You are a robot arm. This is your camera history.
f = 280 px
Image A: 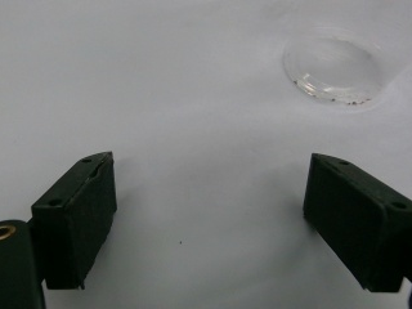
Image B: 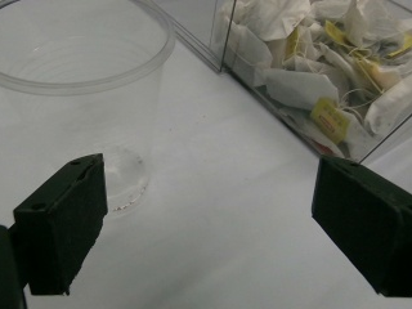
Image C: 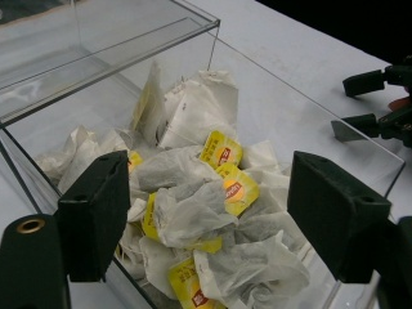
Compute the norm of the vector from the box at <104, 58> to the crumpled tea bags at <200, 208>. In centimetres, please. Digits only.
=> 9.6
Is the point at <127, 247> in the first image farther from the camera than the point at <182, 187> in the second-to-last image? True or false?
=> false
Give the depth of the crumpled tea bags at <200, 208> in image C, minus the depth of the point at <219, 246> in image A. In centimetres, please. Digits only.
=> 4.0
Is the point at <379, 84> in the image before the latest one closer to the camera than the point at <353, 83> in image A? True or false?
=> false
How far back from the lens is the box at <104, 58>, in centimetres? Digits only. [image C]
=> 15.0
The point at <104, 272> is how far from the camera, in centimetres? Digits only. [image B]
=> 13.4
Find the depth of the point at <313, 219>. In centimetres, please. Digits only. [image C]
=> 8.9
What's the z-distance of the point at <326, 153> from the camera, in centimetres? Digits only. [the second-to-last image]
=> 20.0
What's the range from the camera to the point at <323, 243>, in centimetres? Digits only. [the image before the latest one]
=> 16.3
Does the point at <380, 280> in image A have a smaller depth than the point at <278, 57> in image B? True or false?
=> true
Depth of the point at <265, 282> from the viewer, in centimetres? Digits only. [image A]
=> 9.4
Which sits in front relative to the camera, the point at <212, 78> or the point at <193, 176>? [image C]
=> point at <193, 176>
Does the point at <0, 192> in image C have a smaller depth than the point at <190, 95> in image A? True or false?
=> false
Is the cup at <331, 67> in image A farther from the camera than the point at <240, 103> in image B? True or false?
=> false
